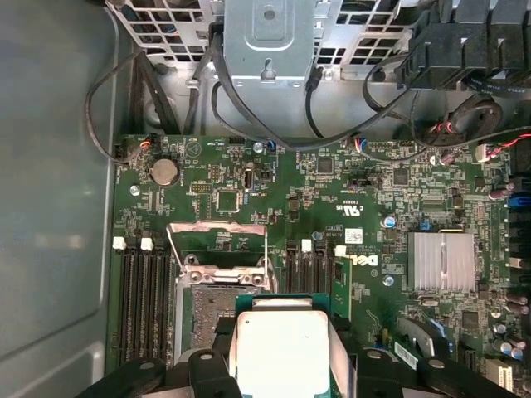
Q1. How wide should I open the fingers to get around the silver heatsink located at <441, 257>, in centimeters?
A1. ~4.6 cm

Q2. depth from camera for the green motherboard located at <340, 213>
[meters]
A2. ~0.251 m

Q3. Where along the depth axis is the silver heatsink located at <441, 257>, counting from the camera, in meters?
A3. ~0.237 m

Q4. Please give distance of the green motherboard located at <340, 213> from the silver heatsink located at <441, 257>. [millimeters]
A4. ~79 mm

